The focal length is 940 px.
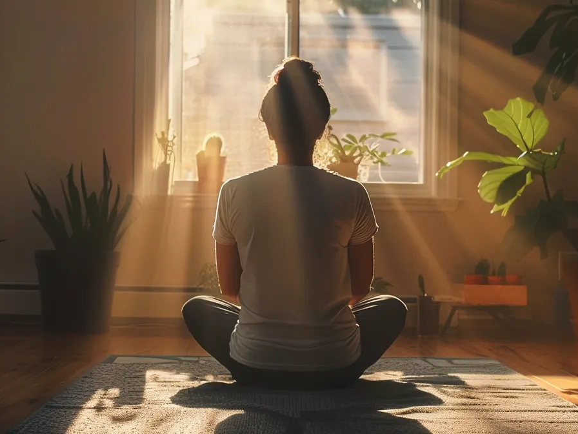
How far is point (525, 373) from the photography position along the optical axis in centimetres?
304

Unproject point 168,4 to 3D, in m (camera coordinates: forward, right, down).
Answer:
(4.68, -0.60, -1.06)

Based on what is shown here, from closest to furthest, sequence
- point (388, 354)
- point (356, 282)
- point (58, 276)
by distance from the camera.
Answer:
point (356, 282) → point (388, 354) → point (58, 276)

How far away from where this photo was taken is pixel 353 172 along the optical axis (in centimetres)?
459

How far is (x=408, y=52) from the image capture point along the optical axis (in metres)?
4.79

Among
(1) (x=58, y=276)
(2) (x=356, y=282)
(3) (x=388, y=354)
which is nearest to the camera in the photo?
(2) (x=356, y=282)

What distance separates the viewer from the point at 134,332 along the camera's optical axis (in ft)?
13.9

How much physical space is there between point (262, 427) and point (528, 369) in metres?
1.47

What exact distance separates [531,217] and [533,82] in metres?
0.80

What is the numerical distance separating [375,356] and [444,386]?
22cm

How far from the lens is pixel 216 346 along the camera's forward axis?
2.63m

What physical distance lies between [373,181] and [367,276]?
2298mm

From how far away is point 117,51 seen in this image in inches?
182

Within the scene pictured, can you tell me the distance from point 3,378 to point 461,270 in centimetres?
254

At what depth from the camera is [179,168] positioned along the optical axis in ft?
15.5

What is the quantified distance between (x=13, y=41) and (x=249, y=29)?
117 centimetres

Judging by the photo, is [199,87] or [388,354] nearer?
[388,354]

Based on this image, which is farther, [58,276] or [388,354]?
[58,276]

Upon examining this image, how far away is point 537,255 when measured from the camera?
15.2 feet

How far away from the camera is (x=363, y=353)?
8.46 ft

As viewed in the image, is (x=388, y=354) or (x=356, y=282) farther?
(x=388, y=354)

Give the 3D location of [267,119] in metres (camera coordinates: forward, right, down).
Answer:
(2.35, -0.05, -0.24)

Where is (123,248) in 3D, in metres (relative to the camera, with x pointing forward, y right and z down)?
(4.61, -0.81, 0.16)
